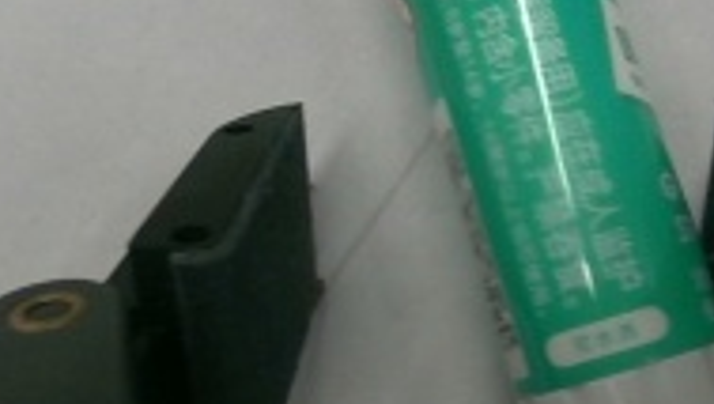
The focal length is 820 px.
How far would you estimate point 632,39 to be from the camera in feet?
0.35

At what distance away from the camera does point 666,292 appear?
78mm

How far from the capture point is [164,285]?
0.234 ft

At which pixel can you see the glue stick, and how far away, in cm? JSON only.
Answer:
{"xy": [553, 156], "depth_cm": 8.2}

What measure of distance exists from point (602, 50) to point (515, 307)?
0.03 metres

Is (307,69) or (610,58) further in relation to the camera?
(307,69)

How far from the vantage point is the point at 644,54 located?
0.350 ft

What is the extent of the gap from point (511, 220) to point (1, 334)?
0.156 ft

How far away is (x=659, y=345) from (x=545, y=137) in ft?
0.08

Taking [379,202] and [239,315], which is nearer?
[239,315]

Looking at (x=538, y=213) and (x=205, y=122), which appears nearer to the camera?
(x=538, y=213)

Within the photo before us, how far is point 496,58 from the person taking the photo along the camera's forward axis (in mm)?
85

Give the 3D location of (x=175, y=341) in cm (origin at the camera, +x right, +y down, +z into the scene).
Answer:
(-1.5, 1.2, 7.2)

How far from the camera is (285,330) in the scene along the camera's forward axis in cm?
8.2

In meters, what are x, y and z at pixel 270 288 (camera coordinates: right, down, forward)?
(-0.008, 0.008, 0.078)

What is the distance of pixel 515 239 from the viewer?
0.273ft

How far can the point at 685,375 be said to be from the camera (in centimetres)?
7.7
